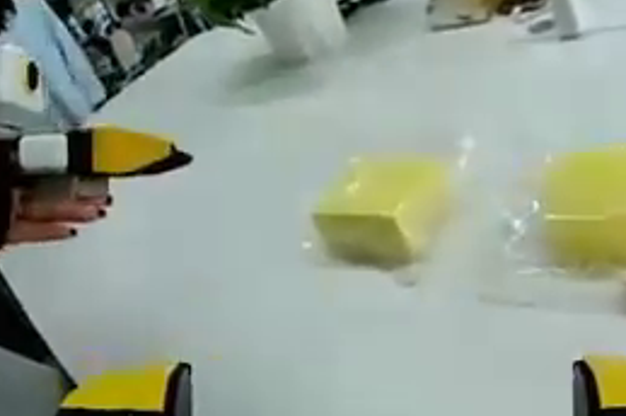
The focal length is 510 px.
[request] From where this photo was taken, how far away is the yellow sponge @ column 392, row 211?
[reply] 35.3 cm
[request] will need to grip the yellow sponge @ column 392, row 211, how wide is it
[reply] 10.0 cm
